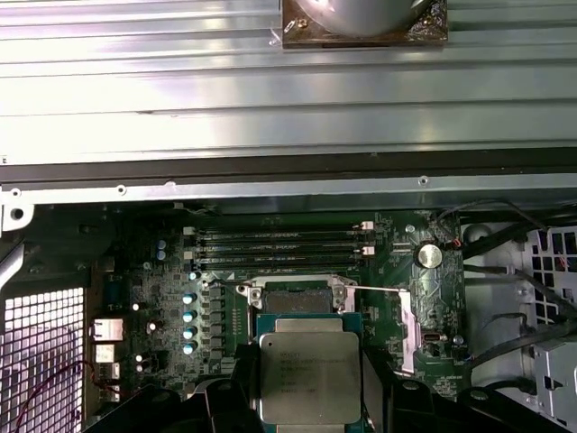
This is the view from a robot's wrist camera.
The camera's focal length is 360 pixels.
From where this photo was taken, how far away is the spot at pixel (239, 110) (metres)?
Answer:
Approximately 0.341 metres.
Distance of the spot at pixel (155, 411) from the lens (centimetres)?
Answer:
Approximately 9.1 centimetres.
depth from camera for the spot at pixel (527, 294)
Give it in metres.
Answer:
Approximately 0.308 metres.
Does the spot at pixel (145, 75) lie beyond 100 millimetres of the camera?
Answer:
Yes.
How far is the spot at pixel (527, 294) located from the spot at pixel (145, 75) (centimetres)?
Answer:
Approximately 40.7 centimetres.
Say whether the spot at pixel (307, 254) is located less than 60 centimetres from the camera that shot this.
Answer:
Yes.
